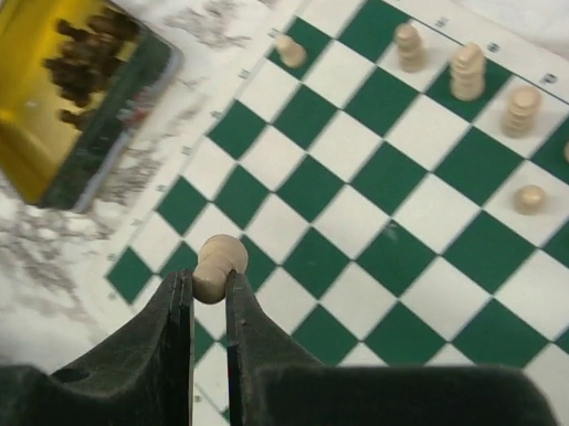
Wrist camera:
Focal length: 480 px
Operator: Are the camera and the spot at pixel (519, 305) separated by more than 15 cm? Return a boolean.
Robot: True
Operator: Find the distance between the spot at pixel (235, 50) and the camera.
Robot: Around 37.4 cm.
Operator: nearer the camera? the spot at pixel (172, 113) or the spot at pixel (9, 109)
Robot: The spot at pixel (172, 113).
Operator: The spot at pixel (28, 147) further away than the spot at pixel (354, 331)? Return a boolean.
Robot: True
